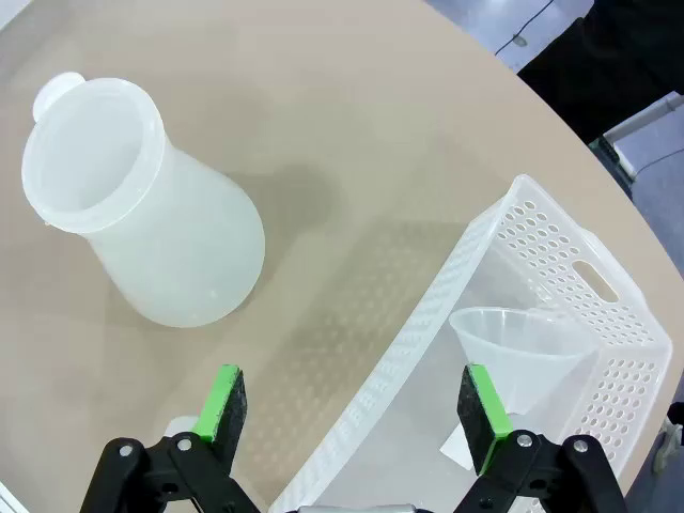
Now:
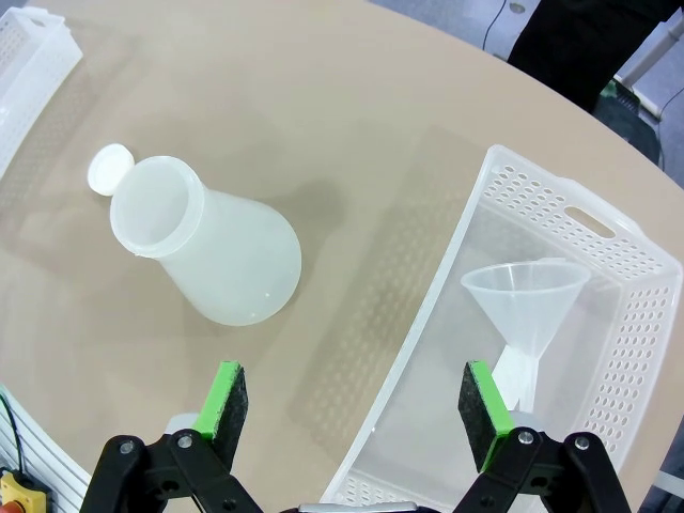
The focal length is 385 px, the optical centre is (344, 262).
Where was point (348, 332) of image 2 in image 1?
[304, 355]
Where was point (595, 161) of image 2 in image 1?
[600, 215]
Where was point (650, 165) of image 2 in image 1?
[647, 227]
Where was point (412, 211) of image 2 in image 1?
[403, 226]
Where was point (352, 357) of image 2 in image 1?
[303, 384]
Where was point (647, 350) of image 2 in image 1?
[622, 424]
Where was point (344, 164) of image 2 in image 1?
[336, 154]
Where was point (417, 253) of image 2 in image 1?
[400, 277]
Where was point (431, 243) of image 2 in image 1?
[418, 268]
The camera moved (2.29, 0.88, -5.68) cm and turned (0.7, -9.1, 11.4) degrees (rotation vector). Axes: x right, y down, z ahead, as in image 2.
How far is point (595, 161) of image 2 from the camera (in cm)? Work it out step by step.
Same point in image 1: (600, 215)
Lens distortion: too large to triangulate
Estimated depth ~ 33.9 cm
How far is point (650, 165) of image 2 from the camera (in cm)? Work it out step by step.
Same point in image 1: (647, 227)
Lens distortion: too large to triangulate
Estimated depth ~ 34.0 cm
